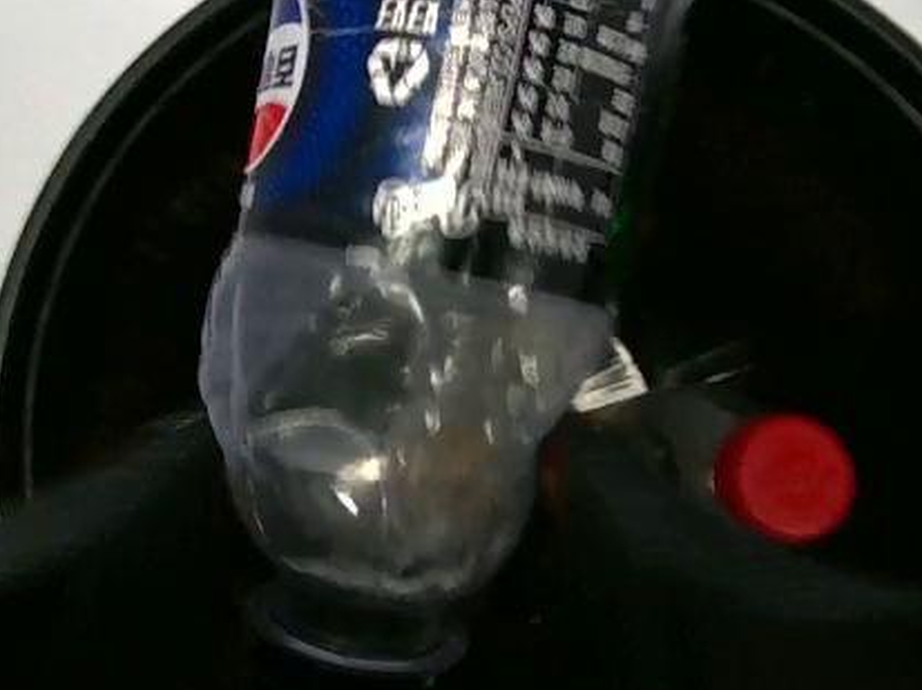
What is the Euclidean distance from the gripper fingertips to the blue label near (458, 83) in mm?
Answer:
approx. 60 millimeters
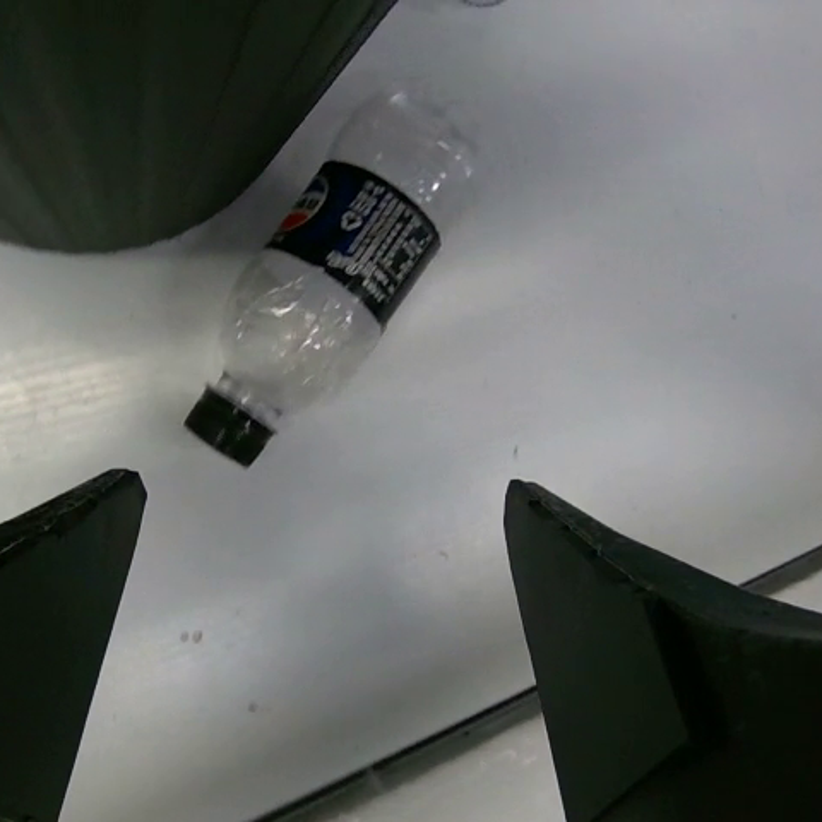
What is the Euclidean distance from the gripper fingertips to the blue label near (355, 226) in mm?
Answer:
approx. 113 millimeters
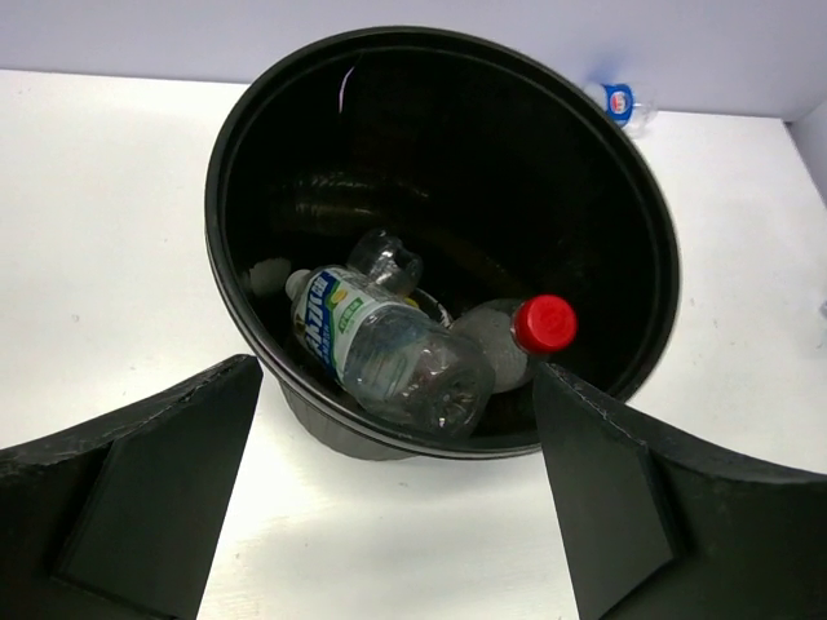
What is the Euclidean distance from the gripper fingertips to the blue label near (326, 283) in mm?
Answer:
approx. 211 millimeters
